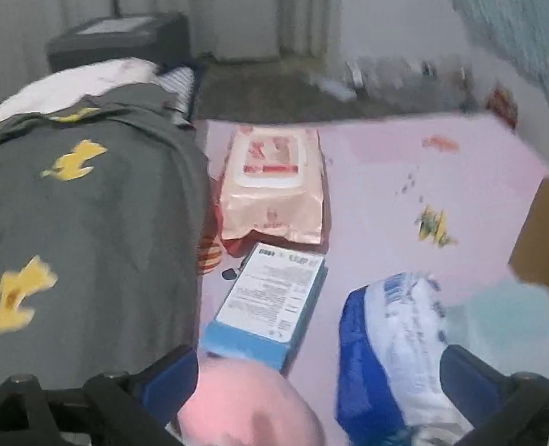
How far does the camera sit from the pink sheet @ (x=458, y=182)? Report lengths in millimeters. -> Its depth is about 518 millimeters.
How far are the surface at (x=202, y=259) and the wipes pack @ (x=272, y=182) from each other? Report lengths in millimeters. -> Roughly 103 millimeters.
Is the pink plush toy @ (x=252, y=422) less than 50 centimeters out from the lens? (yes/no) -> yes
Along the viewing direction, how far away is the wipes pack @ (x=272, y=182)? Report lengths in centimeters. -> The wipes pack @ (x=272, y=182) sits about 42.9 centimeters away.
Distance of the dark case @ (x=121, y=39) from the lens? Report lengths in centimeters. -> Roughly 155.7 centimeters from the viewpoint.
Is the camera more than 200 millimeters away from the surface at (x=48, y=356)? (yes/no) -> yes
